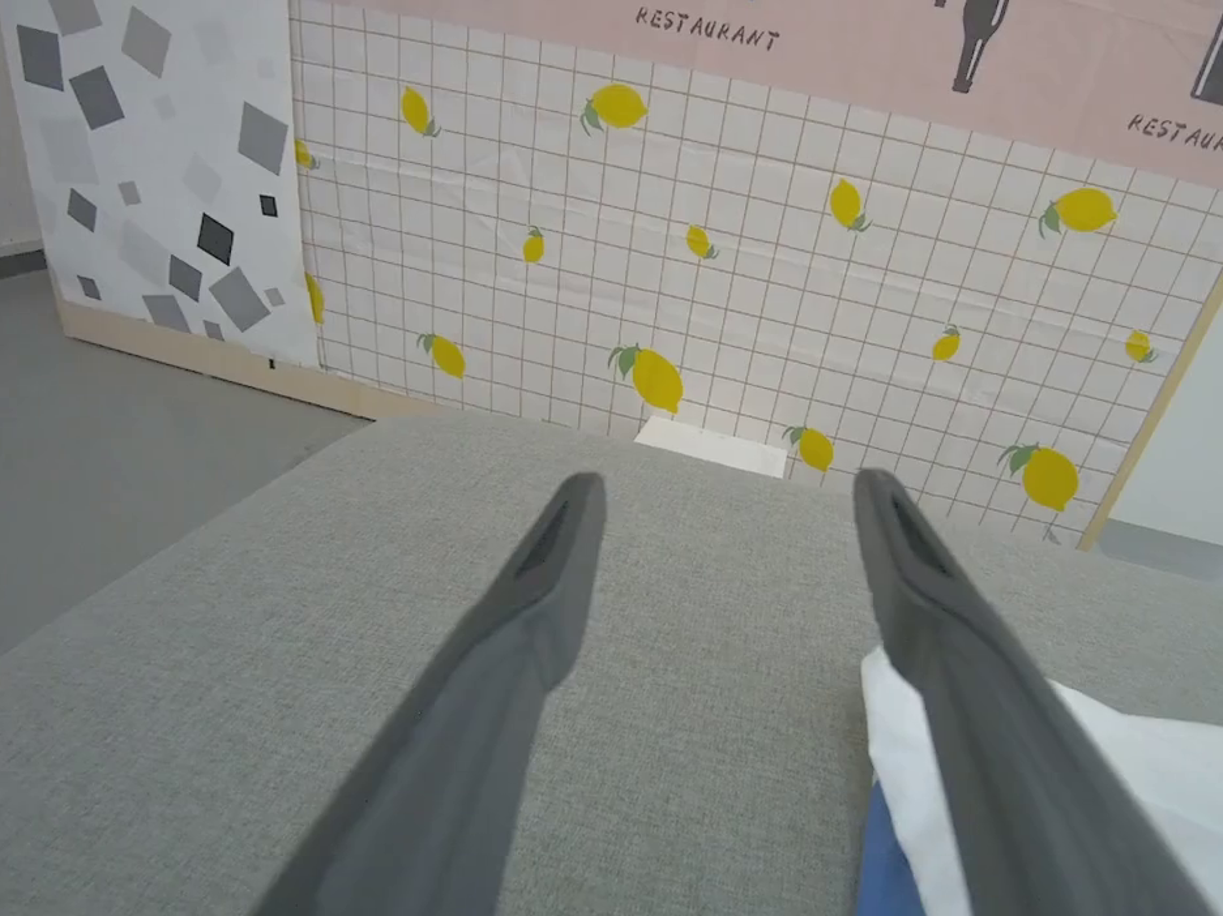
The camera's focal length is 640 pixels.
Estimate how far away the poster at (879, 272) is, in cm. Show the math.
Actual size ≈ 130.2 cm
Endpoints: (312, 272), (1218, 272)
Size in pixels = 1218 − 312 = 906 px
Distance from the camera = focal length × actual size / size in pixels = 640 × 130.2 / 906 = 92.0 cm
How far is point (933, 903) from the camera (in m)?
0.201
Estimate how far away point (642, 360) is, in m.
0.989
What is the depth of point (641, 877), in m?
0.203
